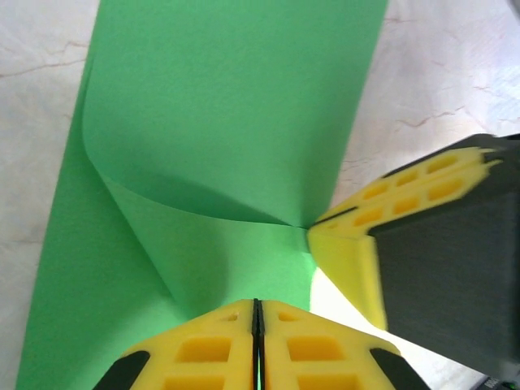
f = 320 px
L/R of the green paper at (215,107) w.r.t. gripper: Left.
axial distance tip to the green paper: 1.4 inches.
fingers-to-green paper vertical offset, gripper frame: 2.1 inches up.
